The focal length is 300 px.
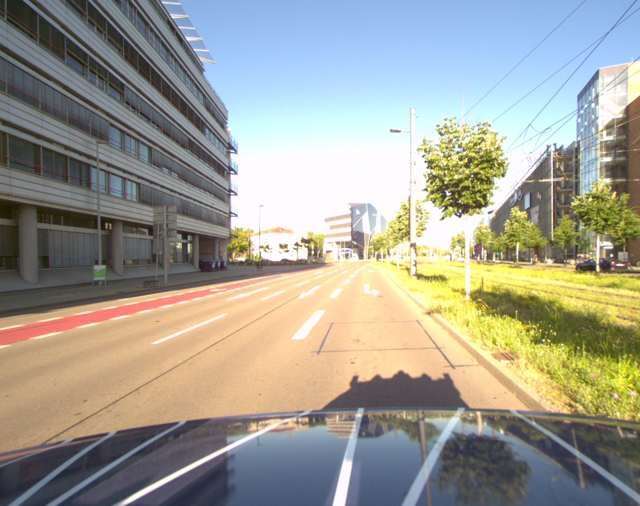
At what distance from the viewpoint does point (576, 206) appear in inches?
694

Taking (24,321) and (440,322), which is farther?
(24,321)

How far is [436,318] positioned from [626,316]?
6184 mm

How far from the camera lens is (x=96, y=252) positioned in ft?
71.7

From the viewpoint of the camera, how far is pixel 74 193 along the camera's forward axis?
61.8ft

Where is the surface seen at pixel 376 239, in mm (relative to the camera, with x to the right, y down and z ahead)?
(11090, -2529, 54002)

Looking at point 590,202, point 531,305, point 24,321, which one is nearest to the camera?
point 531,305

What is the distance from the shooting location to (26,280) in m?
16.9

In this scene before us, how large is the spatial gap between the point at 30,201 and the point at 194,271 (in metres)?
17.6

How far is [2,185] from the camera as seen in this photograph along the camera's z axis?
599 inches

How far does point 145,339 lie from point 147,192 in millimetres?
21425

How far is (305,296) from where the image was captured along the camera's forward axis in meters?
13.3

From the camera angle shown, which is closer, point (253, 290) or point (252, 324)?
point (252, 324)

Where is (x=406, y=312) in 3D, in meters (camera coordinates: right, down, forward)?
(2.60, 1.75, 8.38)

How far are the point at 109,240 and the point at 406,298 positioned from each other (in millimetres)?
21521

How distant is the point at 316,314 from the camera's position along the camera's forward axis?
8828 mm

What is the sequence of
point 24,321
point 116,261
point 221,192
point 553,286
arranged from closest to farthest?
point 24,321
point 553,286
point 116,261
point 221,192

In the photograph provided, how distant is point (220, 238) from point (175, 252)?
1154 centimetres

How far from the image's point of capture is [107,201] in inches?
836

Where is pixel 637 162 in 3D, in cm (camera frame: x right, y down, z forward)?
(4433, -1269, 3549)

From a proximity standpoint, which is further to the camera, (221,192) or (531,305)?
(221,192)

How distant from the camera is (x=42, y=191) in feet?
56.0

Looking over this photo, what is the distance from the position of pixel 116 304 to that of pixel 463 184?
14606 mm
